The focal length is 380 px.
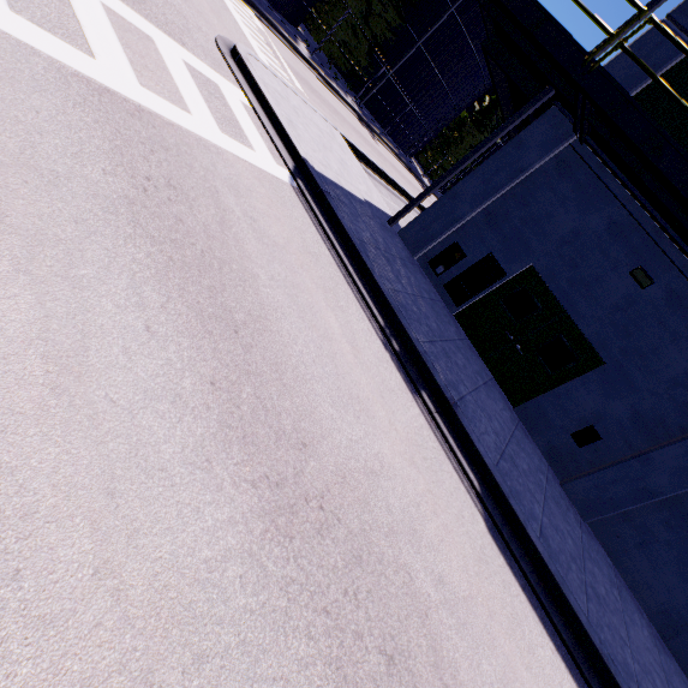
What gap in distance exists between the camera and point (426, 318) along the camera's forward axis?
8.66 meters

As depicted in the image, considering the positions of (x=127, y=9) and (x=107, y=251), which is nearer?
(x=107, y=251)

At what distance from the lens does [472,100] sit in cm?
3687

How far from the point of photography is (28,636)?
1.67 meters

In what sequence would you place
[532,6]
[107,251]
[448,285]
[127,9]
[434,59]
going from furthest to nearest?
[434,59] > [448,285] > [532,6] > [127,9] > [107,251]

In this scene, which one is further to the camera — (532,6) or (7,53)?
(532,6)

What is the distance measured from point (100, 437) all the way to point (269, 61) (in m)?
14.2

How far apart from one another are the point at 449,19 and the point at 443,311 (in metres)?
31.2

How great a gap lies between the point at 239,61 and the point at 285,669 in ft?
36.2

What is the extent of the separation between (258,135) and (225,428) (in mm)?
6667

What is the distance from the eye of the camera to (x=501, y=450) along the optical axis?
24.6 feet

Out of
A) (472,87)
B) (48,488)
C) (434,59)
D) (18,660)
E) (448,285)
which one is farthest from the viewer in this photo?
(472,87)

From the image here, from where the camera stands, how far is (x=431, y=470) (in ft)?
17.8

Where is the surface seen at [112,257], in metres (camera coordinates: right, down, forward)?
(-1.90, -0.71, 3.09)

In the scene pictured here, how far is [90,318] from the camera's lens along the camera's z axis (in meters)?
2.66

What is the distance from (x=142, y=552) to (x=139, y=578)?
122 mm

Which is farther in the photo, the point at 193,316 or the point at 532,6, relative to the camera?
the point at 532,6

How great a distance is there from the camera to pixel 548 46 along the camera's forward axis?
23.0ft

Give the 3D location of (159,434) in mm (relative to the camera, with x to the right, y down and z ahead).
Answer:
(-1259, 608, 2611)

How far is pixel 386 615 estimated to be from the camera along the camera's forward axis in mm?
3339

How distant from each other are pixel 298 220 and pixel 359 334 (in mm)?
2372

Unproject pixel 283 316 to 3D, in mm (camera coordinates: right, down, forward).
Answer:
(-732, -340, 4626)

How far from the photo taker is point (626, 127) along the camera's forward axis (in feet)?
21.4
